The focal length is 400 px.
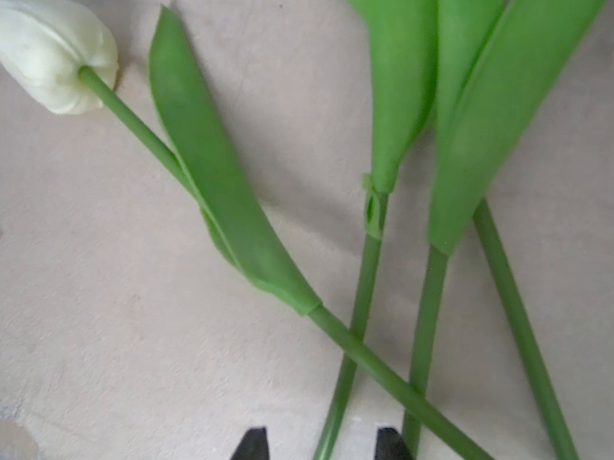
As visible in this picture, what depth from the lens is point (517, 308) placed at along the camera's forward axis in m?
0.11

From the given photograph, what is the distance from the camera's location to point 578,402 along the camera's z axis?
0.10m

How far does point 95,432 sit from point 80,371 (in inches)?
0.84

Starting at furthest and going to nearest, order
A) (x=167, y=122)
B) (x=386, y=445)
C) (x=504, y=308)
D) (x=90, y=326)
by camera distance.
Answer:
(x=90, y=326) → (x=167, y=122) → (x=504, y=308) → (x=386, y=445)

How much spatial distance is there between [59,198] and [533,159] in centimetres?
16.7

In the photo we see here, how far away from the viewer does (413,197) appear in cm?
11.9

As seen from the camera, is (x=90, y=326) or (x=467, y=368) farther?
(x=90, y=326)

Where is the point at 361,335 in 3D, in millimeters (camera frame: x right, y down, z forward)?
(17, 30, 121)

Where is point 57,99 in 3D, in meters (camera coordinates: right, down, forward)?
(-0.089, -0.044, 0.146)

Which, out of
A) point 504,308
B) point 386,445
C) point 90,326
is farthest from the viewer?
point 90,326

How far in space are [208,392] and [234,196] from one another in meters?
0.06

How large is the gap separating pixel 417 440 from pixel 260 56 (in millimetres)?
124

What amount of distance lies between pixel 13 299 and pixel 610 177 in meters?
0.21

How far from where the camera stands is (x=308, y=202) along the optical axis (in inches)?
5.05

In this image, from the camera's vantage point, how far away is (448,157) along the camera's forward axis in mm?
92

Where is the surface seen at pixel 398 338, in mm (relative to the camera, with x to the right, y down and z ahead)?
(28, 31, 119)

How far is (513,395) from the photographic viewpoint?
0.357 ft

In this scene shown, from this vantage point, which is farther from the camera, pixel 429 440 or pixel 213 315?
pixel 213 315

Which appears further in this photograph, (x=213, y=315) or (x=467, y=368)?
(x=213, y=315)

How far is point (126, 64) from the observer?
0.15 m

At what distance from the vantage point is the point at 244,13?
138 mm

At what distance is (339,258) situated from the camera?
12.5 cm

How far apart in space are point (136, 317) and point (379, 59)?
11.5 cm
